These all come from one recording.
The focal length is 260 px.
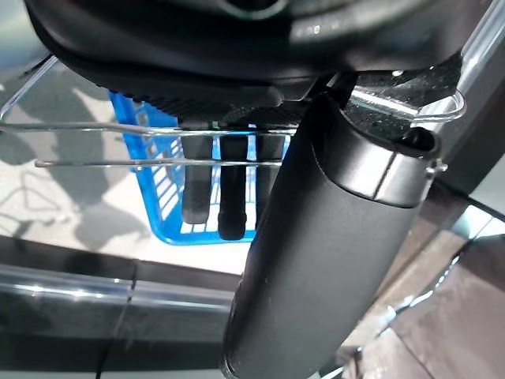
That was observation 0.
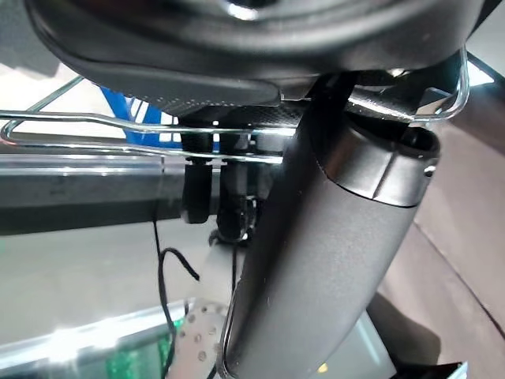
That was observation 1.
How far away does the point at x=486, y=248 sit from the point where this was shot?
35.3 inches
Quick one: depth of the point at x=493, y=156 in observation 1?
34.3 inches
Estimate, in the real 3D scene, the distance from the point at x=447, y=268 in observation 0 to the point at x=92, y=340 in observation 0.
45.5 inches
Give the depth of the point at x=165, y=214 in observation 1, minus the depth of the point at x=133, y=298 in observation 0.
14.0 inches
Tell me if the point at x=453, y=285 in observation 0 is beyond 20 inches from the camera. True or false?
True
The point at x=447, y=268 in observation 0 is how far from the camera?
37.0 inches
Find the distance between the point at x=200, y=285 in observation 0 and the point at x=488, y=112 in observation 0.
34.7 inches
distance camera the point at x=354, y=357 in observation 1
38.4 inches
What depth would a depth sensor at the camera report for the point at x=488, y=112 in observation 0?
24.3 inches
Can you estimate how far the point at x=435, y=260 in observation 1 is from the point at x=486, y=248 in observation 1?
8.8 inches
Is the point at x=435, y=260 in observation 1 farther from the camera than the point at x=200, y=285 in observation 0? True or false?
True
